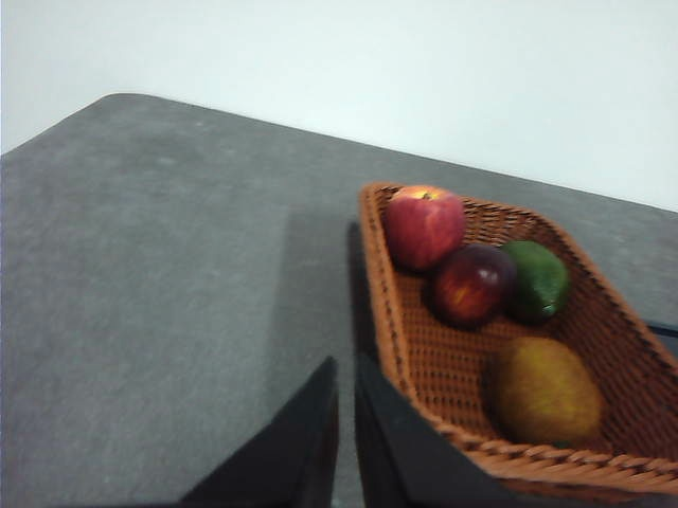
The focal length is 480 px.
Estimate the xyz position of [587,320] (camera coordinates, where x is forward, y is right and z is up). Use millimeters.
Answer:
(365, 181, -50)

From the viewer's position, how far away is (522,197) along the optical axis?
69.5 cm

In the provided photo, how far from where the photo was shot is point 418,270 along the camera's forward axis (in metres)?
0.404

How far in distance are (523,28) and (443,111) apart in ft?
0.479

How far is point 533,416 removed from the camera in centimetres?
26.3

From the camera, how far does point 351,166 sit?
2.088 feet

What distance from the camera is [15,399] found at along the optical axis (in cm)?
24.5

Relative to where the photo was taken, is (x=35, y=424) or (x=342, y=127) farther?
(x=342, y=127)

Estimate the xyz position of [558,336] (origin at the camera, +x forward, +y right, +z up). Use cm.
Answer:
(37.9, 16.6, -6.4)

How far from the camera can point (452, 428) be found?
0.214 m

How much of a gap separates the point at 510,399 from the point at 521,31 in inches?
21.70

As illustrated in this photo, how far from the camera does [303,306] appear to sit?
361 mm

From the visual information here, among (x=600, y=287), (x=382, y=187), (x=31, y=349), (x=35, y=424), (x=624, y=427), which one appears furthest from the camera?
(x=382, y=187)

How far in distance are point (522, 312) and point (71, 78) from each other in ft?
2.173

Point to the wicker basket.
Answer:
[412, 359]

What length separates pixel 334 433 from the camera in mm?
108

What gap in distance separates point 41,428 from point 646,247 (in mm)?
680

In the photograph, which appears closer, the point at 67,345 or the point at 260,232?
the point at 67,345
